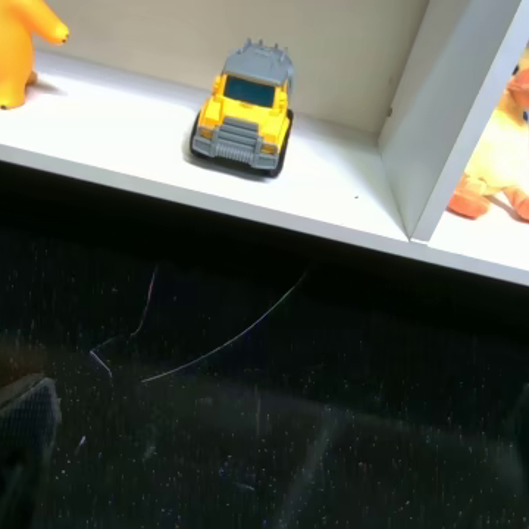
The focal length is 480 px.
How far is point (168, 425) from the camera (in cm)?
26.3
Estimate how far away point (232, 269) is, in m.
0.395
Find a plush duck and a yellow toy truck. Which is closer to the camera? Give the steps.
Plush duck: pixel (497, 166), depth ≈ 34.2 cm
Yellow toy truck: pixel (246, 116), depth ≈ 29.4 cm
Comparison: 29.4 < 34.2
Answer: yellow toy truck
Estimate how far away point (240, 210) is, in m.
0.298
